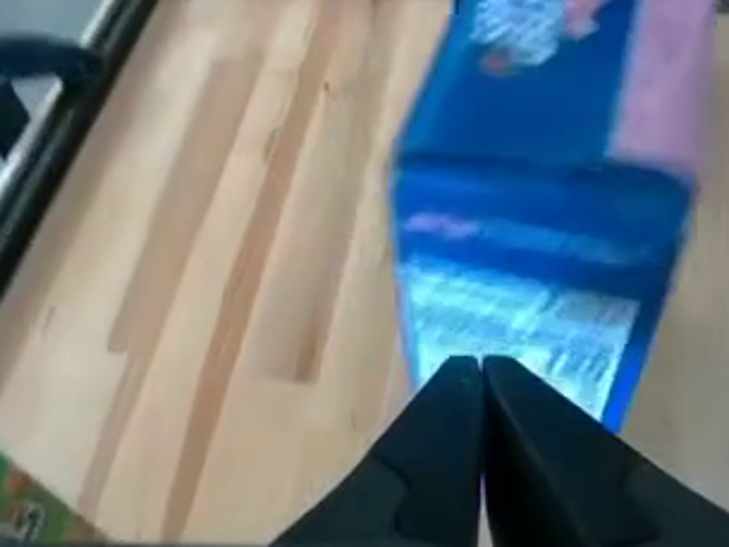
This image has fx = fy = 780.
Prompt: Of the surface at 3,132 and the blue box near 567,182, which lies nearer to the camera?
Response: The blue box near 567,182.

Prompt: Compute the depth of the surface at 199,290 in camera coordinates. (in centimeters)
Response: 42.7 cm.

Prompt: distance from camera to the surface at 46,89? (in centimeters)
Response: 51.6 cm.

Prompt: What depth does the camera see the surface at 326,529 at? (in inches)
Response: 2.4 in.

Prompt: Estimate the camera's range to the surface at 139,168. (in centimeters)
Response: 48.3 cm.

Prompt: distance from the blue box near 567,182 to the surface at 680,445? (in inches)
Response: 5.1 in.

